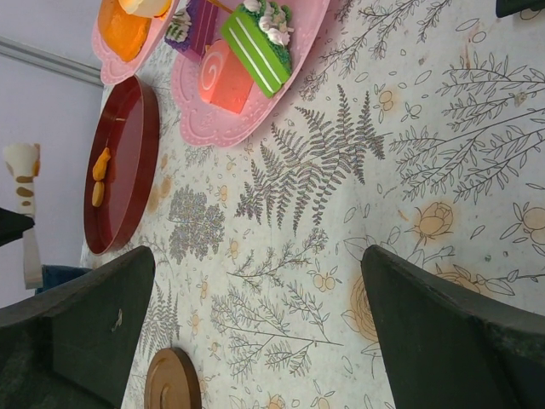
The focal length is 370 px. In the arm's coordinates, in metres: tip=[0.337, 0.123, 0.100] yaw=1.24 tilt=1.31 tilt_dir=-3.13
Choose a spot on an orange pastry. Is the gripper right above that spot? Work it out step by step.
Orange pastry: pixel (122, 27)
Going straight down, the gripper lands at: (394, 269)
Offset right in the image ≈ -0.139 m
Offset up in the image ≈ 0.194 m
Image right, in the arm's axes = (cos(yaw), sin(yaw)) = (cos(1.24), sin(1.24)) = (0.325, 0.946)
Image up, in the arm's axes = (-sin(yaw), cos(yaw)) = (-0.946, 0.325)
Move = offset right * image right + offset up * image up = -0.139 * (0.325, 0.946) + 0.194 * (-0.946, 0.325) = (-0.229, -0.068) m
New position = tip + move = (0.337, 0.123) + (-0.229, -0.068) = (0.108, 0.055) m
Length of the move = sqrt((-0.229)^2 + (-0.068)^2) = 0.239 m
Lined up (within 0.02 m)? 0.239 >= 0.02, so no
